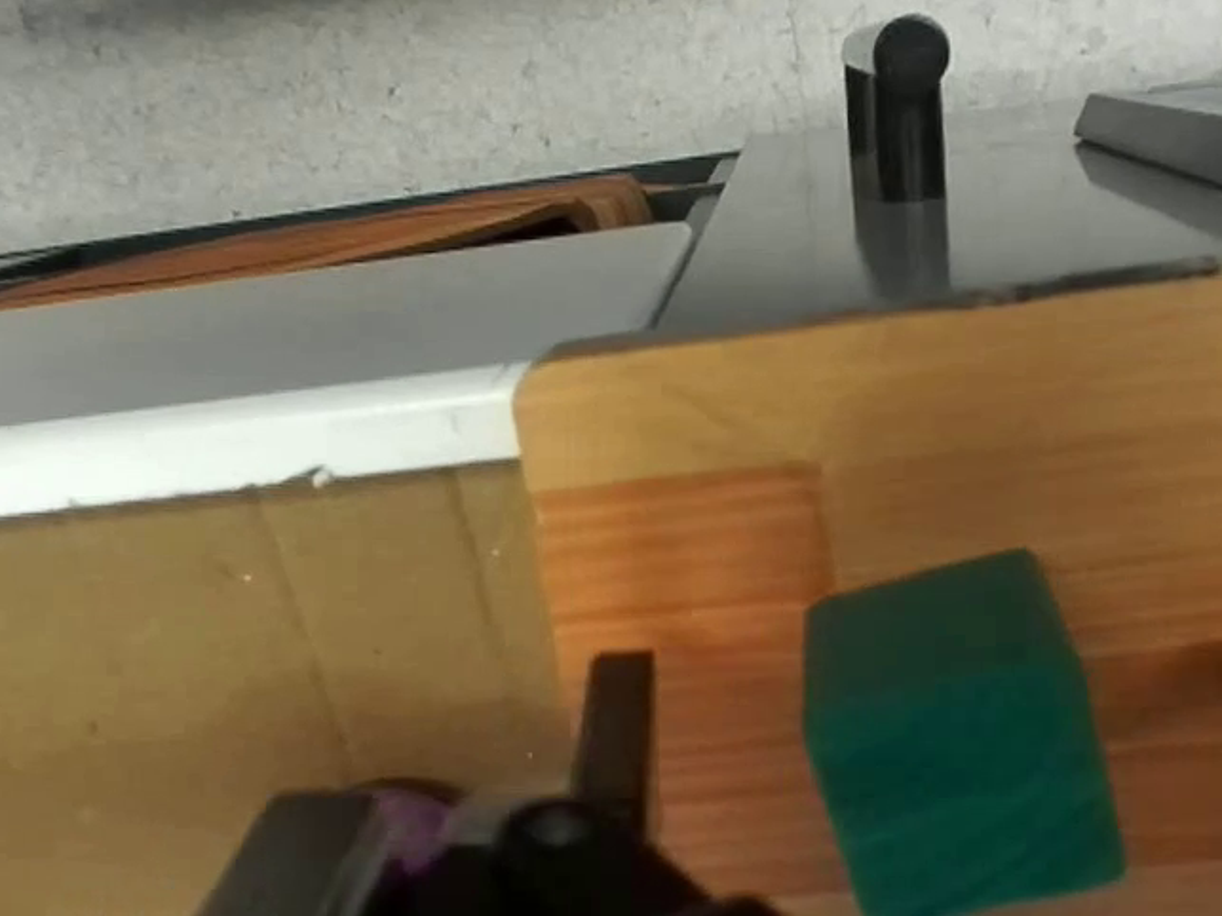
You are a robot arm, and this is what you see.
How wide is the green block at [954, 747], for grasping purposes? It measures about 3.1cm.
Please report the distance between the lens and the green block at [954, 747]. About 14.9cm from the camera.
